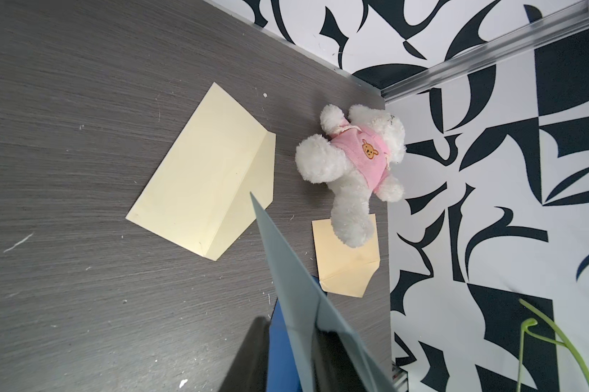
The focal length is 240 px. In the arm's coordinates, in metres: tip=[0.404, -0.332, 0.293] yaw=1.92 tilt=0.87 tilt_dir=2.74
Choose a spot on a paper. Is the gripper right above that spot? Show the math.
Paper: pixel (317, 313)
Spot straight below the gripper: (152, 259)
Gap right in the image ≈ 0.001 m
Gap up in the image ≈ 0.010 m (measured in the arm's xy plane; from this camera angle, the point appears below the landing spot)
Image right, in the arm's axes = (cos(yaw), sin(yaw)) = (cos(1.92), sin(1.92)) = (-0.342, 0.940)
Image up, in the arm's axes = (-sin(yaw), cos(yaw)) = (-0.940, -0.342)
Move = gap right × image right + gap up × image up = 0.001 × (-0.342, 0.940) + 0.010 × (-0.940, -0.342) = (-0.010, -0.002) m
Target = tip + move = (0.404, -0.332) + (-0.010, -0.002) = (0.394, -0.334) m
Length of the move = √((-0.010)² + (-0.002)²) = 0.010 m
Lined up (within 0.02 m)? 0.010 < 0.02, so yes
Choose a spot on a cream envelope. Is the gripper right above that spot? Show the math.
Cream envelope: pixel (193, 206)
Spot straight below the gripper: (152, 259)
Gap right in the image ≈ 0.046 m
Gap up in the image ≈ 0.065 m
Image right, in the arm's axes = (cos(yaw), sin(yaw)) = (cos(1.92), sin(1.92)) = (-0.342, 0.940)
Image up, in the arm's axes = (-sin(yaw), cos(yaw)) = (-0.940, -0.342)
Move = gap right × image right + gap up × image up = 0.046 × (-0.342, 0.940) + 0.065 × (-0.940, -0.342) = (-0.077, 0.021) m
Target = tip + move = (0.404, -0.332) + (-0.077, 0.021) = (0.327, -0.311) m
Length of the move = √((-0.077)² + 0.021²) = 0.080 m
Lined up (within 0.02 m)? 0.080 ≥ 0.02, so no
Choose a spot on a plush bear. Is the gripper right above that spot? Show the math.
Plush bear: pixel (349, 162)
Spot straight below the gripper: (152, 259)
Gap right in the image ≈ 0.295 m
Gap up in the image ≈ 0.146 m
Image right, in the arm's axes = (cos(yaw), sin(yaw)) = (cos(1.92), sin(1.92)) = (-0.342, 0.940)
Image up, in the arm's axes = (-sin(yaw), cos(yaw)) = (-0.940, -0.342)
Move = gap right × image right + gap up × image up = 0.295 × (-0.342, 0.940) + 0.146 × (-0.940, -0.342) = (-0.238, 0.227) m
Target = tip + move = (0.404, -0.332) + (-0.238, 0.227) = (0.166, -0.105) m
Length of the move = √((-0.238)² + 0.227²) = 0.329 m
Lined up (within 0.02 m)? 0.329 ≥ 0.02, so no
